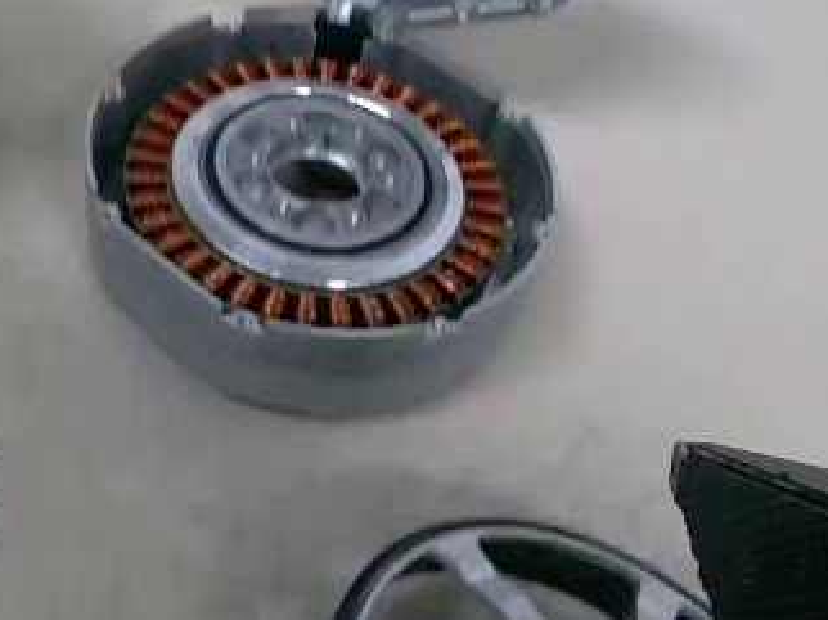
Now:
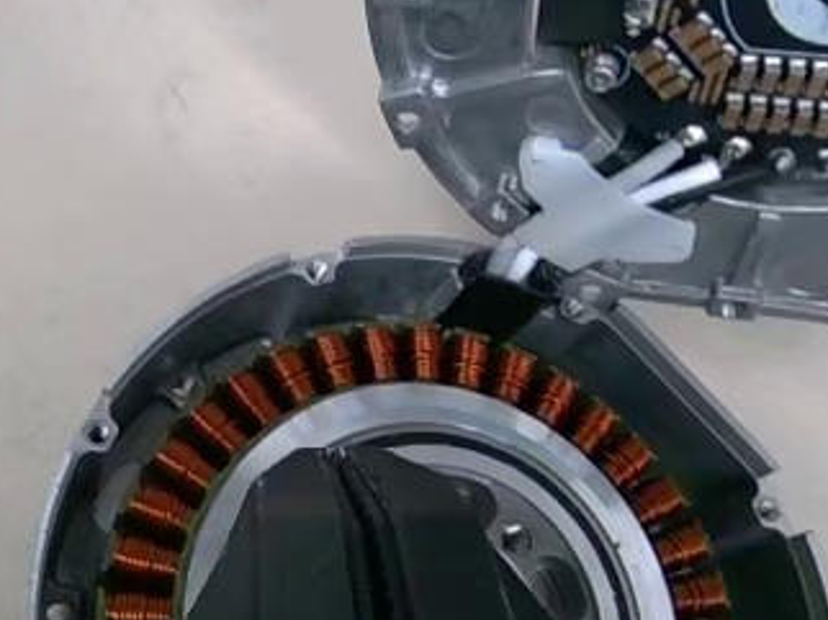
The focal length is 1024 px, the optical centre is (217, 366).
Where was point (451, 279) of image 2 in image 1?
[310, 33]
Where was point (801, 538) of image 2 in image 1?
[525, 119]
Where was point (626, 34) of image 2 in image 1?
out of view
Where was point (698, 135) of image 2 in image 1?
out of view
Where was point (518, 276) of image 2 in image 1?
[344, 19]
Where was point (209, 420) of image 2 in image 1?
[178, 97]
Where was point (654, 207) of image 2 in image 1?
out of view
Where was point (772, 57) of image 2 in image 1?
out of view
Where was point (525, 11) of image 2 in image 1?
out of view
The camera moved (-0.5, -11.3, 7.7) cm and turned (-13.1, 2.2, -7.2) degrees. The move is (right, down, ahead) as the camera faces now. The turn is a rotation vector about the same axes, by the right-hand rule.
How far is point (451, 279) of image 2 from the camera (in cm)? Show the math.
In image 1: (310, 33)
Lens distortion: small
Corrected for the turn = (310, 33) rotated by (13.1, -2.2, 7.2) degrees = (339, -235)
Parallax in y = -235 - 279 = -514 px
Pixels from centre = -235 - 366 = -601 px
Depth = (focal length * move down - pixels from centre * move ahead) / parallax = (1024 * (-11.3) - (-601) * 7.7) / (-514) = (-11571.2 - (-4627.7)) / (-514) = -6943.5 / (-514) = 13.5 cm
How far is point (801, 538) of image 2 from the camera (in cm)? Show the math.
In image 1: (525, 119)
Lens distortion: small
Corrected for the turn = (525, 119) rotated by (13.1, -2.2, 7.2) degrees = (552, -100)
Parallax in y = -100 - 538 = -638 px
Pixels from centre = -100 - 366 = -466 px
Depth = (focal length * move down - pixels from centre * move ahead) / parallax = (1024 * (-11.3) - (-466) * 7.7) / (-638) = (-11571.2 - (-3588.2)) / (-638) = -7983 / (-638) = 12.5 cm
